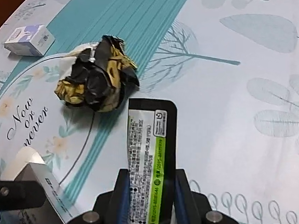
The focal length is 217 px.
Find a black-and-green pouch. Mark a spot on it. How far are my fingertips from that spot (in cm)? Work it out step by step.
Where the fingertips would meet: at (152, 177), depth ≈ 12.9 cm
Black-and-green pouch: at (151, 165), depth ≈ 10.7 cm
Forward = object depth − fingertip depth = 10.7 − 12.9 = -2.2 cm
Right of the fingertips ≈ -0.1 cm
Down from the fingertips ≈ -1.3 cm
Total distance = √(forward² + right² + down²) = √((-2.2)² + (-0.1)² + (-1.3)²) = 2.6 cm
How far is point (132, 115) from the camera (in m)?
0.110
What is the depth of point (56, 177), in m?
0.179
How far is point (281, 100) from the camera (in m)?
0.154
